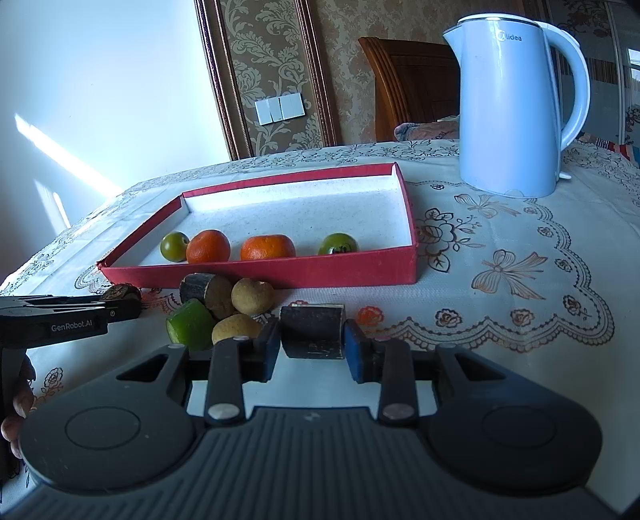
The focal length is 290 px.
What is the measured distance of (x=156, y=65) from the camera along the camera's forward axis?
0.768 metres

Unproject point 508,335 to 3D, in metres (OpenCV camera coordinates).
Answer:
(0.122, 0.051, 0.149)

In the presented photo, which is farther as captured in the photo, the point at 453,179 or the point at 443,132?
the point at 443,132

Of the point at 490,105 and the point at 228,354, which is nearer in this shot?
the point at 228,354

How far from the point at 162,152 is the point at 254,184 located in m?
0.735

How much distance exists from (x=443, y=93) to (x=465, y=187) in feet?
3.841

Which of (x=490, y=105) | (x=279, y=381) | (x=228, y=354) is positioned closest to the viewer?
(x=228, y=354)

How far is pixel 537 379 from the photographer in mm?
117

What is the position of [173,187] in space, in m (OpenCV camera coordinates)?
(-0.320, -0.155, 0.633)

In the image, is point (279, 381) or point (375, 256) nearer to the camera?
point (279, 381)

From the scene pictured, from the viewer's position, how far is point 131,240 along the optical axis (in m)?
0.328

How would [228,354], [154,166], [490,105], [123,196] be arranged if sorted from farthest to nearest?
[154,166]
[123,196]
[490,105]
[228,354]

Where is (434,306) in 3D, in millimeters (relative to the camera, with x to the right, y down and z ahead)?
(84, 36, 190)

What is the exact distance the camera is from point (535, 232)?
0.748 ft

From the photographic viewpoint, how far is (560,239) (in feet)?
0.691

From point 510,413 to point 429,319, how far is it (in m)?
0.138

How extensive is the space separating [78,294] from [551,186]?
63.0 centimetres

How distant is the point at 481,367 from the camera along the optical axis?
6.9cm

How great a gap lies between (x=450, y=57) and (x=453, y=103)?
277 millimetres

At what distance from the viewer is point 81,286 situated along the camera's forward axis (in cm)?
31.1

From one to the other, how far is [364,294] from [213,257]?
13.8 cm

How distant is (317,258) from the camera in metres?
0.210

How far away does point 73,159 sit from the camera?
0.771 meters
